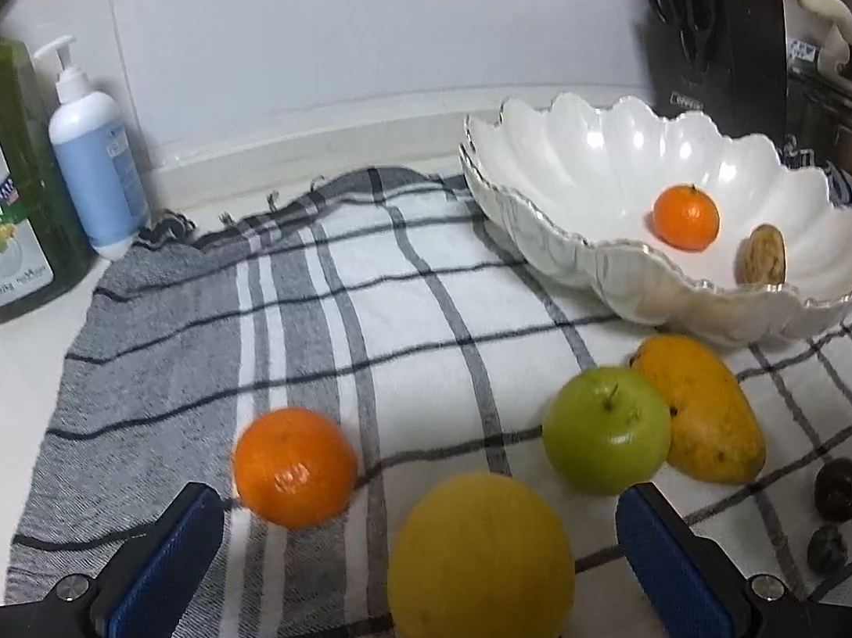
For a viewer looking at a mirror reflection of this photo, which item sits on the right-hand side, the green apple or the tangerine near (292, 459)? the tangerine
Claim one: the green apple sits left of the large yellow fruit near (479, 582). Claim two: the green apple sits right of the large yellow fruit near (479, 582). Which claim is false, the first claim or the second claim? the first claim
Suppose a radar at the camera lens pinged once. Would the echo off the large yellow fruit near (479, 582) arrive after the echo off the tangerine near (292, 459)? no
If the left and right halves of the photo were swapped, would the tangerine near (292, 459) end up in the right half? yes
